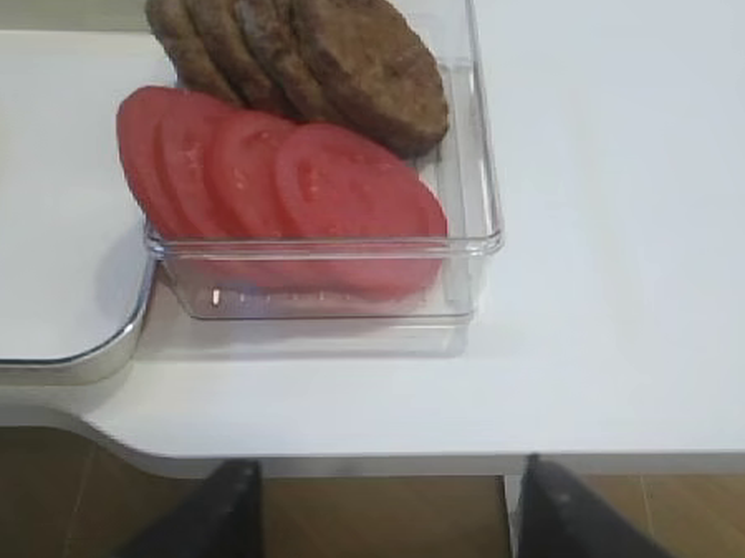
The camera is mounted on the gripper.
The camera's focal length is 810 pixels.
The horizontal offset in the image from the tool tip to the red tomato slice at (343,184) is 1.9 centimeters to the left.
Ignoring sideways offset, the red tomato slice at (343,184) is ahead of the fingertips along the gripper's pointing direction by 23.6 centimeters.
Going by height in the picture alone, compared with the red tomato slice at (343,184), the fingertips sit lower.
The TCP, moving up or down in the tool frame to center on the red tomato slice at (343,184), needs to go 1.0 centimeters up.
